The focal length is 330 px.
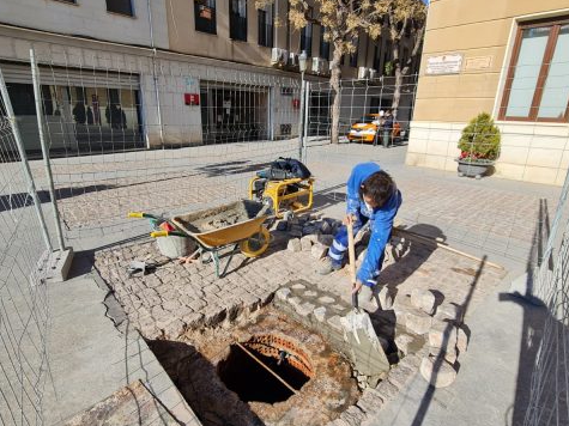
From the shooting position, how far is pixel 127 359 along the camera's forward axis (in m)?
2.33

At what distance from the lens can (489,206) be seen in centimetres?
610

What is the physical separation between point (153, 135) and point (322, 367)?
1143 centimetres

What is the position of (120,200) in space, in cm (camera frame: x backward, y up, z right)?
(-637, 24, -322)

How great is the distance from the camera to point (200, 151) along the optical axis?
11505 mm

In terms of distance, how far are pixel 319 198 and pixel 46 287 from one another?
4.78 meters

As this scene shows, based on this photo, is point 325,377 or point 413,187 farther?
point 413,187

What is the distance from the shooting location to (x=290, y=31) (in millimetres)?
17343

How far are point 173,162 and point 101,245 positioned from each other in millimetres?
6432

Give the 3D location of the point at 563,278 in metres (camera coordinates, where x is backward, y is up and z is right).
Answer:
(-2.31, -0.47, 1.99)

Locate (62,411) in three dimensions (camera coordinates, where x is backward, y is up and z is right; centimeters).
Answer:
(-194, -120, -134)

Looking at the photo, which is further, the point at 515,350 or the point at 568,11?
the point at 568,11

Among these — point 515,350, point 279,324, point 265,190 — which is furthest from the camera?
point 265,190

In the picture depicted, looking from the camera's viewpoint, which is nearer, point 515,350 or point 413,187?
point 515,350

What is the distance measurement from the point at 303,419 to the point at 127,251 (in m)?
2.96

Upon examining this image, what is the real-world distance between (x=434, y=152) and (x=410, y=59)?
10.7 meters

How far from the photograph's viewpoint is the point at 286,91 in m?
18.1

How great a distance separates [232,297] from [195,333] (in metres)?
0.51

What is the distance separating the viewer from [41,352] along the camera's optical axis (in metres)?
2.37

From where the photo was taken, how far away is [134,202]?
6.26 meters

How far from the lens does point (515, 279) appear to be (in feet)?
11.4

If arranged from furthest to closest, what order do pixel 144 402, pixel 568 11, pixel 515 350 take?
pixel 568 11 > pixel 515 350 > pixel 144 402

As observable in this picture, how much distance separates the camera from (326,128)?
62.4ft
